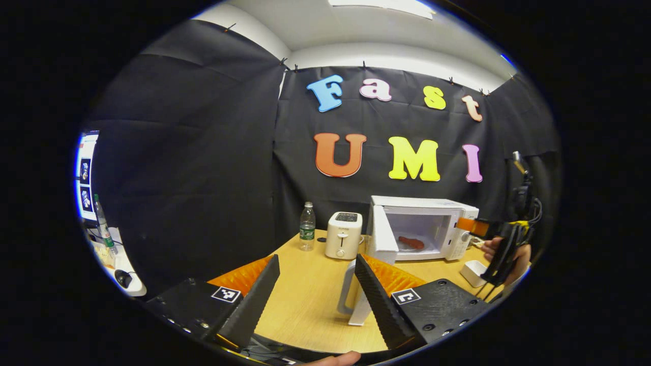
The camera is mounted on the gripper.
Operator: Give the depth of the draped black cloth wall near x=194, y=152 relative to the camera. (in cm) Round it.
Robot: 55 centimetres.
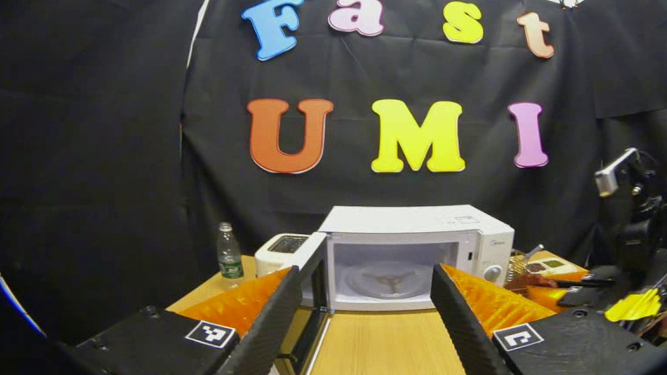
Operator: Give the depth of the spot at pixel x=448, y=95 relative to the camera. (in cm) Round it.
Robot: 92 centimetres.
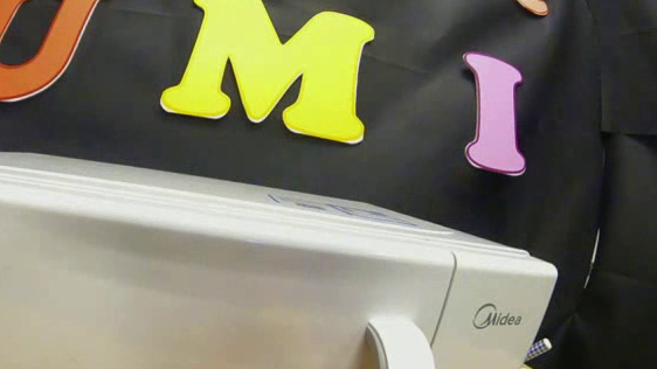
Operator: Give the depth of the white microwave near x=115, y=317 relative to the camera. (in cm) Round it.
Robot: 10 centimetres.
